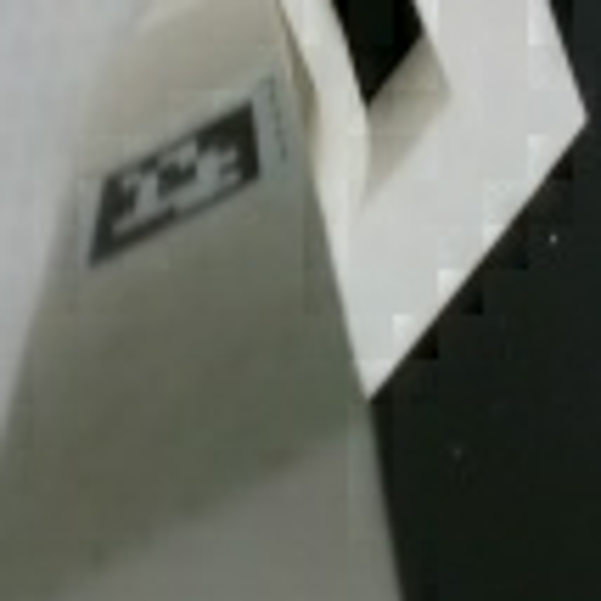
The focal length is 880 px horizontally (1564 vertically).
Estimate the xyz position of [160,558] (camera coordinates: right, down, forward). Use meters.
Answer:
(-0.010, 0.010, 0.063)

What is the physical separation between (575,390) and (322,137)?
3.50 inches

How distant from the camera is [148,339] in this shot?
83mm

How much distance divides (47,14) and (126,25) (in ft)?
0.05

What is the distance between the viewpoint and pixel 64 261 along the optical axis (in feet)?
0.34

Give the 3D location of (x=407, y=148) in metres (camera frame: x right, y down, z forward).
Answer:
(0.021, -0.017, 0.177)

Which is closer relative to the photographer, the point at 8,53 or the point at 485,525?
the point at 8,53

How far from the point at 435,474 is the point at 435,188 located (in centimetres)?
6.3

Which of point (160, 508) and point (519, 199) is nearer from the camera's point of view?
point (160, 508)

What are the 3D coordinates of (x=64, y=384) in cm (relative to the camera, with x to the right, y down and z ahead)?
(-2.2, 0.4, 8.3)

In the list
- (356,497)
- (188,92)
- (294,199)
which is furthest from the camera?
(188,92)

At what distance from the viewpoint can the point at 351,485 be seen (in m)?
0.06

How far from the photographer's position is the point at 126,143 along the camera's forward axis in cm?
12.7

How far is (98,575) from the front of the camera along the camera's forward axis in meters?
0.06

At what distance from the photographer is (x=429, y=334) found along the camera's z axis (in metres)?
0.22

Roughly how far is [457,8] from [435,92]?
0.040 ft

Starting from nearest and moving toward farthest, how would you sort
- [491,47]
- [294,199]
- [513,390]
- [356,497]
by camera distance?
[356,497] → [294,199] → [491,47] → [513,390]

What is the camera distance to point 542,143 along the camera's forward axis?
17.8 cm

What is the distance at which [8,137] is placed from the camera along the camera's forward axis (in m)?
0.20

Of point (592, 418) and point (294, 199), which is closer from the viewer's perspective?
point (294, 199)

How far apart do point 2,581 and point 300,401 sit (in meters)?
0.02

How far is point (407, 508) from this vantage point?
0.750ft
